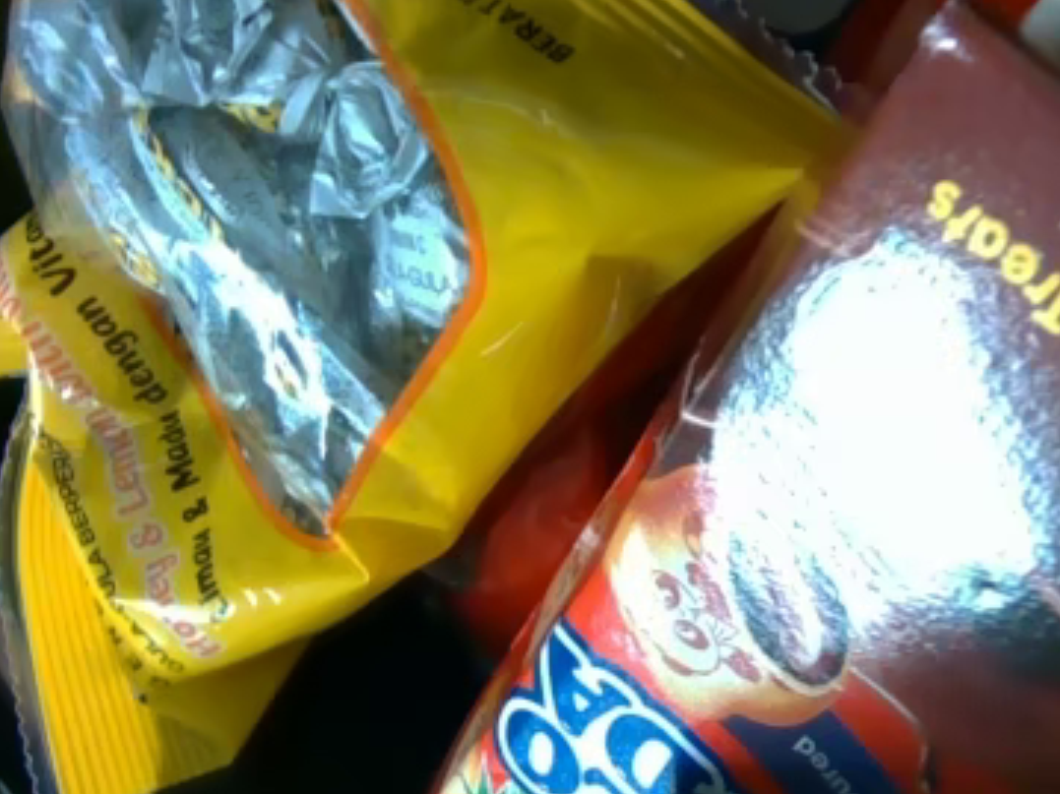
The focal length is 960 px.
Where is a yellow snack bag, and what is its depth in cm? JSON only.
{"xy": [405, 270], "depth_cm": 9.7}
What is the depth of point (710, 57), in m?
0.09
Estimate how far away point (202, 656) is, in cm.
14.1
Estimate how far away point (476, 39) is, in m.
0.09
